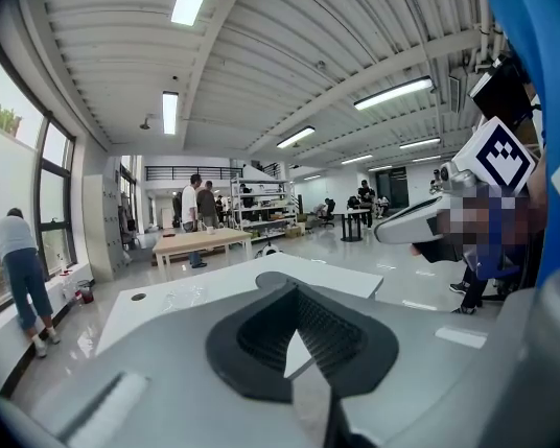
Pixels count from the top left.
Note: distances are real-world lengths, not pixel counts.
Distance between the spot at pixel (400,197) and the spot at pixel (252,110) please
495 centimeters
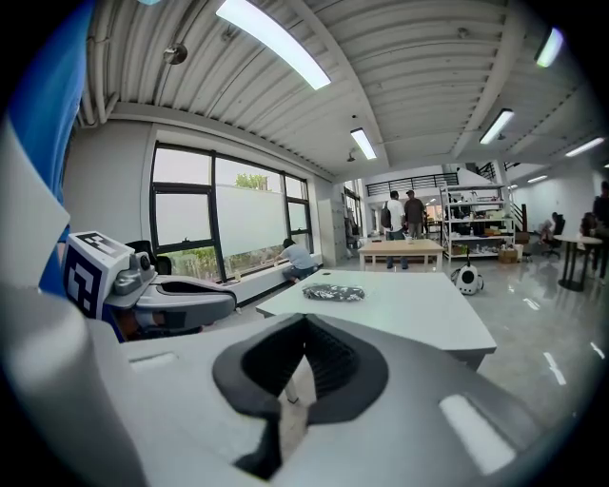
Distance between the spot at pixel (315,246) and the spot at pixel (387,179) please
358 centimeters
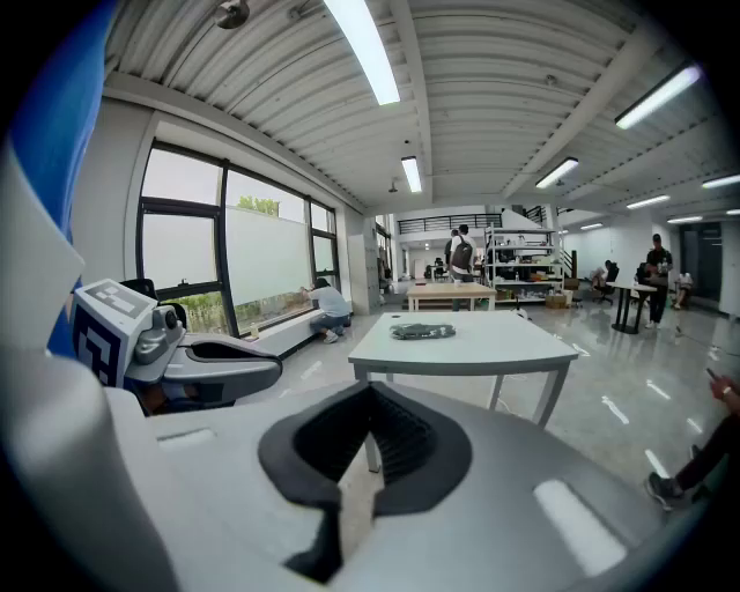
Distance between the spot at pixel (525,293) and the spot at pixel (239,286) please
593 centimeters
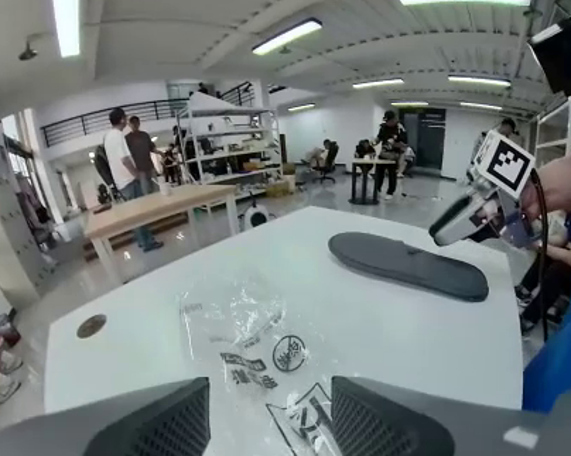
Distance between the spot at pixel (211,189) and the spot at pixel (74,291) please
217 centimeters
